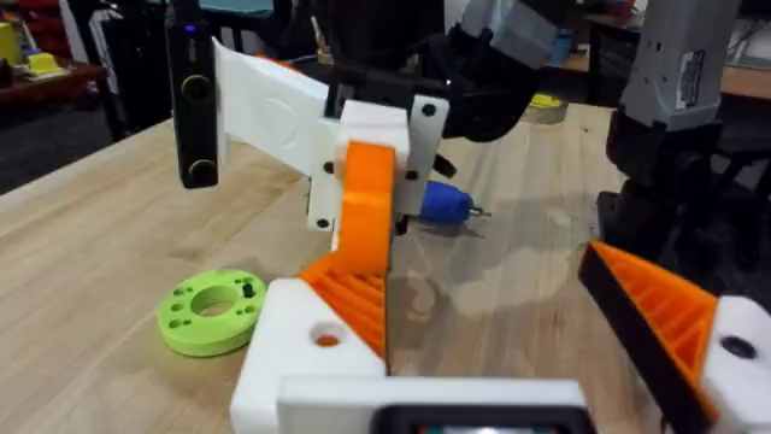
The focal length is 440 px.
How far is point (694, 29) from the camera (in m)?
0.341
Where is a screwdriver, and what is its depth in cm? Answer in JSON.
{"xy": [448, 209], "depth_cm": 48.0}
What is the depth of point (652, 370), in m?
0.101
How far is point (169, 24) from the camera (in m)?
0.274
